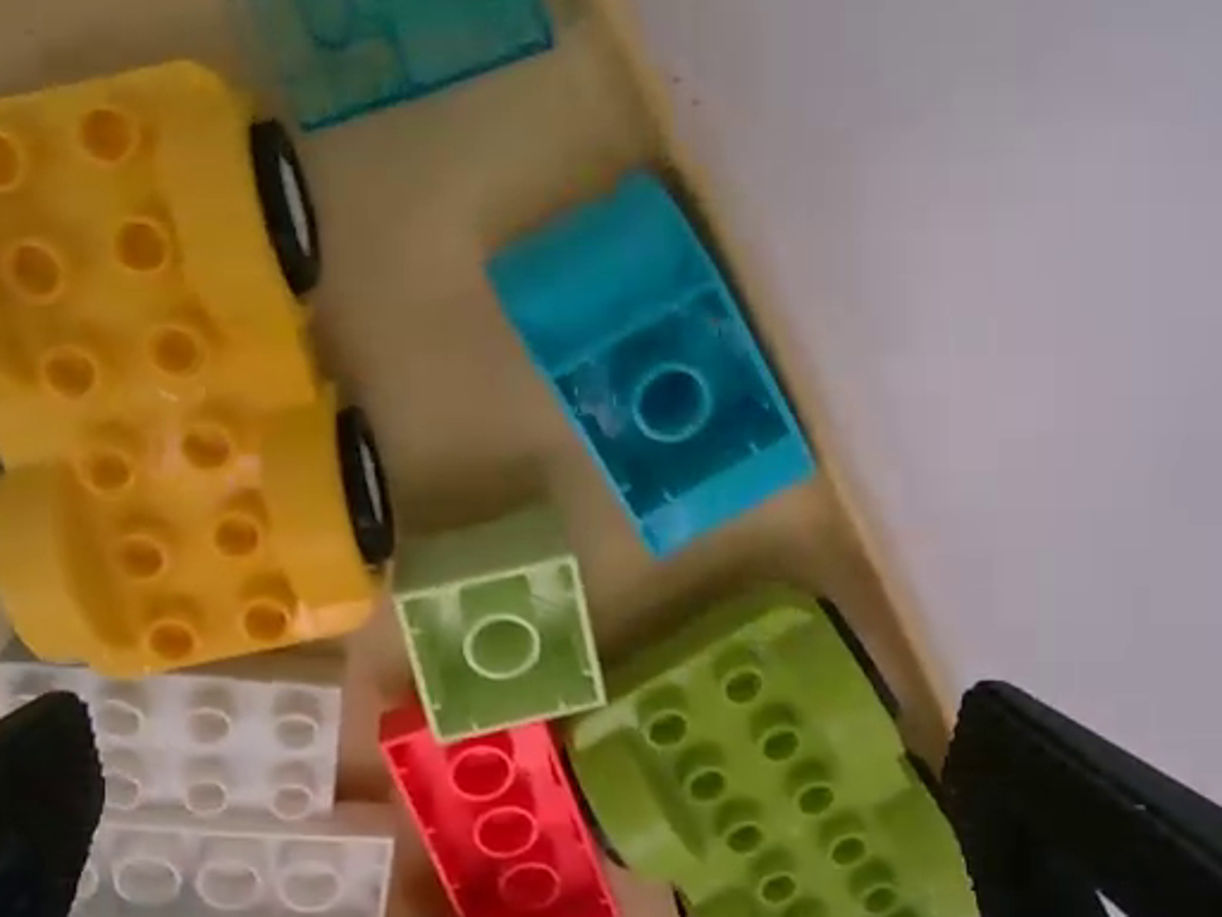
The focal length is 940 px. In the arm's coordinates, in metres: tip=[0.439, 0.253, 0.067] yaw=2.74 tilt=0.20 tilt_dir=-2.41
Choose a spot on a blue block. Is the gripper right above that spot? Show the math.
Blue block: pixel (657, 366)
Spot straight below the gripper: (485, 467)
Error right in the picture: about 0.027 m
Error up in the picture: about 0.023 m
Picture right, in the arm's axes = (cos(yaw), sin(yaw)) = (cos(2.74), sin(2.74)) = (-0.920, 0.391)
Picture up, in the arm's axes = (-sin(yaw), cos(yaw)) = (-0.391, -0.920)
Move = error right * picture right + error up * picture up = 0.027 * (-0.920, 0.391) + 0.023 * (-0.391, -0.920) = (-0.034, -0.011) m
Goal = tip + move = (0.439, 0.253) + (-0.034, -0.011) = (0.405, 0.242) m
Distance to move = sqrt((-0.034)^2 + (-0.011)^2) = 0.036 m
Lined up (within 0.02 m)? 0.036 >= 0.02, so no
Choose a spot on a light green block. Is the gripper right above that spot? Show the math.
Light green block: pixel (502, 641)
Spot straight below the gripper: (485, 467)
Error right in the picture: about 0.002 m
Error up in the picture: about -0.027 m
Picture right, in the arm's axes = (cos(yaw), sin(yaw)) = (cos(2.74), sin(2.74)) = (-0.920, 0.391)
Picture up, in the arm's axes = (-sin(yaw), cos(yaw)) = (-0.391, -0.920)
Move = error right * picture right + error up * picture up = 0.002 * (-0.920, 0.391) + (-0.027) * (-0.391, -0.920) = (0.009, 0.026) m
Goal = tip + move = (0.439, 0.253) + (0.009, 0.026) = (0.448, 0.279) m
Distance to move = sqrt(0.009^2 + 0.026^2) = 0.028 m
Lined up (within 0.02 m)? 0.028 >= 0.02, so no
